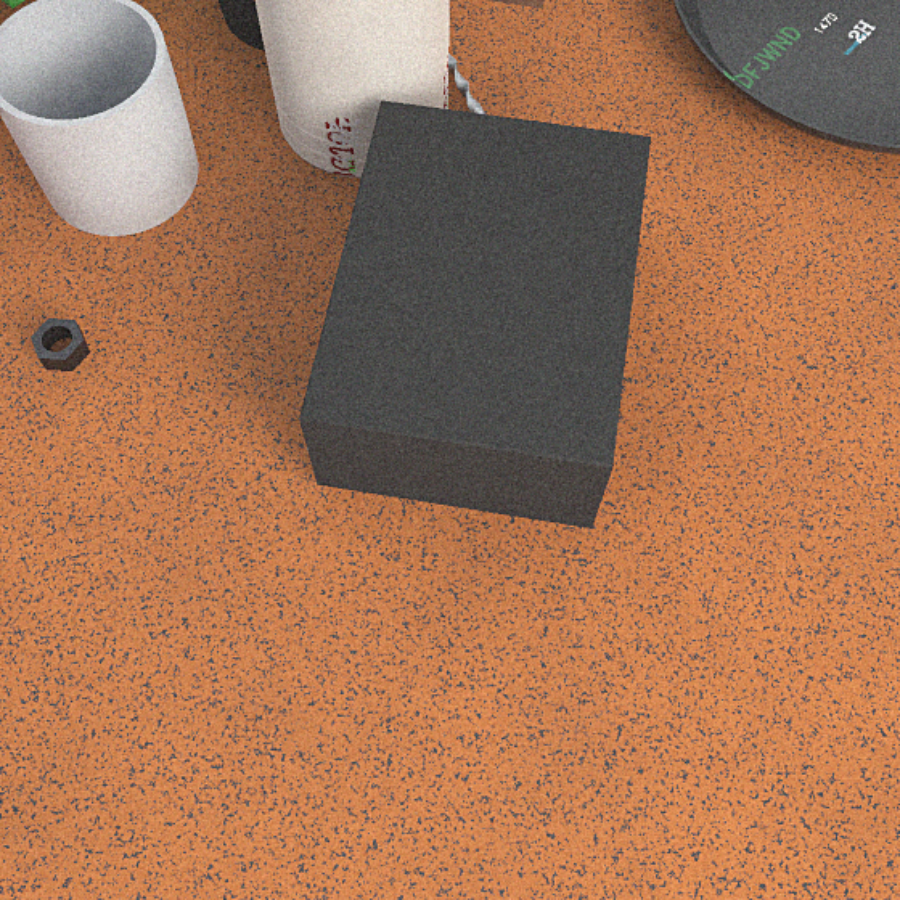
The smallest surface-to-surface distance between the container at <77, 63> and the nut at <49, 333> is 0.04 m.
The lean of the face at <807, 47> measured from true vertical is 90 deg.
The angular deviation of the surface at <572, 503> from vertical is 0 deg.
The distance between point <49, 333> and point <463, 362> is 0.15 m.
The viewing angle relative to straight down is 25 deg.
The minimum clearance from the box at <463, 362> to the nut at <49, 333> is 0.09 m.
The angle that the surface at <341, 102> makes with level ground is 90 deg.
